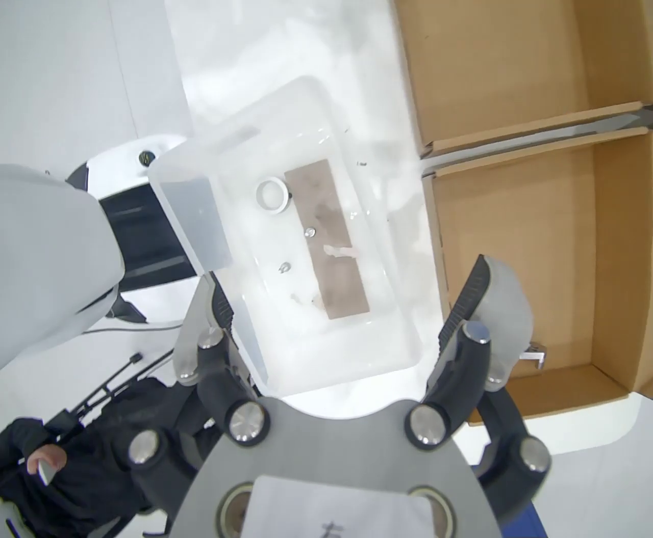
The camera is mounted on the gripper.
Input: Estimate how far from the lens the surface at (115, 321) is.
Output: ~131.6cm
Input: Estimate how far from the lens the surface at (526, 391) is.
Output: ~32.4cm
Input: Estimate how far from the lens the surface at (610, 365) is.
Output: ~30.6cm
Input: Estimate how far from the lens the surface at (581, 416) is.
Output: ~36.6cm
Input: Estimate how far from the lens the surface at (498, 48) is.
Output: ~25.8cm
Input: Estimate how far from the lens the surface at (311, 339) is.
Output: ~37.5cm
